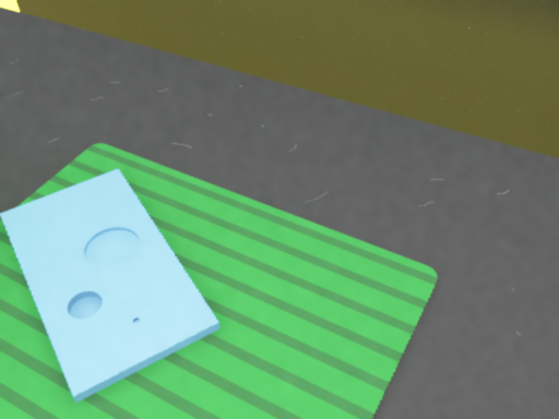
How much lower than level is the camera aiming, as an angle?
45 degrees.

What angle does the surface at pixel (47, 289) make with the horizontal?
0 degrees.

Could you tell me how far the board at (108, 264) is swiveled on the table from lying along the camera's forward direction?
30 degrees.

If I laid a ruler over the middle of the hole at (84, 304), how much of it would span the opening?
1 in.

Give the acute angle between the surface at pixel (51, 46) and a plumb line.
90 degrees.

